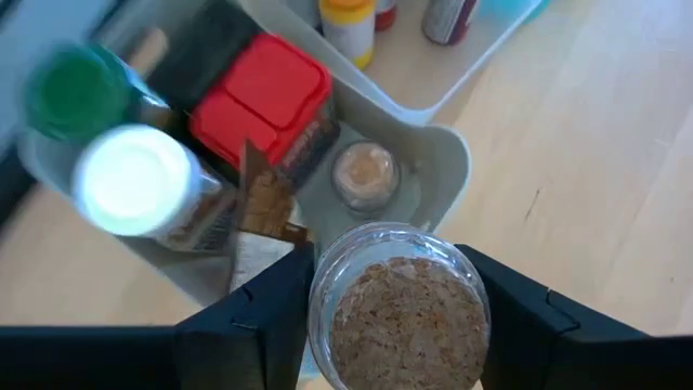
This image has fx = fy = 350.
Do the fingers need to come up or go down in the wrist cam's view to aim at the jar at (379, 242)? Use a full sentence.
Seen from the hand camera, aiming at the jar at (379, 242) calls for a shift up.
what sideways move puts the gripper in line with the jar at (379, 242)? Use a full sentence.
The lateral offset of the jar at (379, 242) from the gripper fingertips is 0.4 cm left.
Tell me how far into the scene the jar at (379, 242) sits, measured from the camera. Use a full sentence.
Measured from the camera, the jar at (379, 242) is 7.6 cm away.
